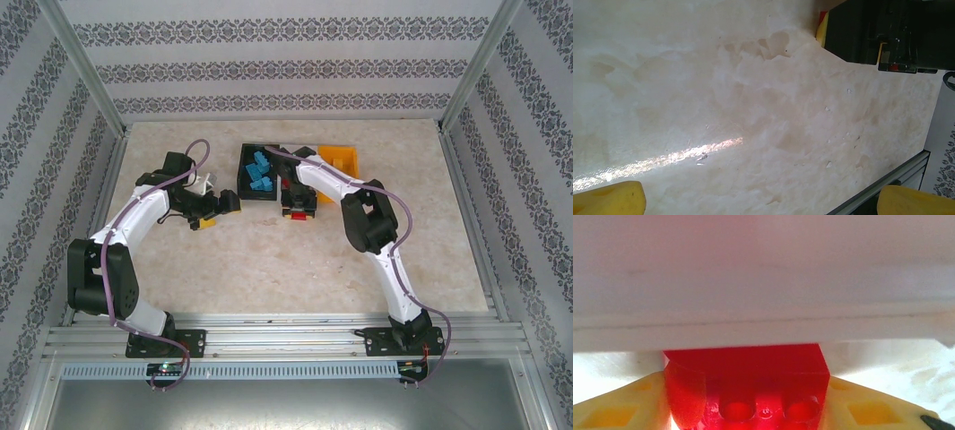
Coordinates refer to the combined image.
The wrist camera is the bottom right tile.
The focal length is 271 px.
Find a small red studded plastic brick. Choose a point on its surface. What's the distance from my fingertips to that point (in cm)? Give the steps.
Where the fingertips would meet: pixel (738, 387), depth ~ 9.3 cm
Small red studded plastic brick: pixel (747, 382), depth ~ 7.1 cm
Forward = object depth - fingertip depth = 7.1 - 9.3 = -2.2 cm
Right of the fingertips ~ 0.2 cm
Down from the fingertips ~ -1.0 cm
Distance = sqrt(forward**2 + right**2 + down**2) = sqrt((-2.2)**2 + 0.2**2 + (-1.0)**2) = 2.4 cm
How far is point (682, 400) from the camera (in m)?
0.075
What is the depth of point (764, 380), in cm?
7.1
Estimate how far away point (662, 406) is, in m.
0.079
